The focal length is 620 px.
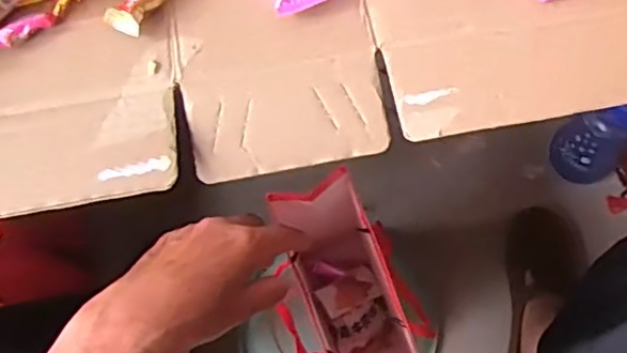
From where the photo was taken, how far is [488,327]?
0.829 meters

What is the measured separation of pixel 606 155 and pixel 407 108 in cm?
48.9

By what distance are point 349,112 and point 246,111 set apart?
0.074 meters

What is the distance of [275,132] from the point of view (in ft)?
1.451

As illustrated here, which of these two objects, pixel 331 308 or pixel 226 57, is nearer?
pixel 226 57

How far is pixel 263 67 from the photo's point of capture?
44.3cm

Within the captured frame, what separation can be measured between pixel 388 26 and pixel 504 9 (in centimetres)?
8.5

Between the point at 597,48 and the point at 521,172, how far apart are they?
49.8 centimetres

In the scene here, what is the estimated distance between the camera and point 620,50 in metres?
0.419

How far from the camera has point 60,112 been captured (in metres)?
0.437

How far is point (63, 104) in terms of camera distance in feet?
1.431

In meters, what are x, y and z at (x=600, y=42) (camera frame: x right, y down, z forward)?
(0.205, -0.096, 0.422)

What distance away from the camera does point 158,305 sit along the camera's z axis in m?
0.357

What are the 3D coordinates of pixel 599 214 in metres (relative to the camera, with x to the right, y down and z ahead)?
(0.410, 0.053, 0.866)

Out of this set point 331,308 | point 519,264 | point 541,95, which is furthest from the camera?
point 519,264

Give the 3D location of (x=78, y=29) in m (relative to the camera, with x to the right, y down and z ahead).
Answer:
(-0.167, -0.106, 0.452)

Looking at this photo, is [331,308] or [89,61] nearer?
[89,61]

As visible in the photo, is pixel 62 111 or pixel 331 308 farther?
pixel 331 308

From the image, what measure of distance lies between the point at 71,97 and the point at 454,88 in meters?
0.263

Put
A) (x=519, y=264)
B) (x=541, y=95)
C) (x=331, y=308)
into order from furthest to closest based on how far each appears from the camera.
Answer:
(x=519, y=264) > (x=331, y=308) > (x=541, y=95)

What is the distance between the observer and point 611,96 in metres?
0.414

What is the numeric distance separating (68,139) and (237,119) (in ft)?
0.379

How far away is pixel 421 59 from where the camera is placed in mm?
428
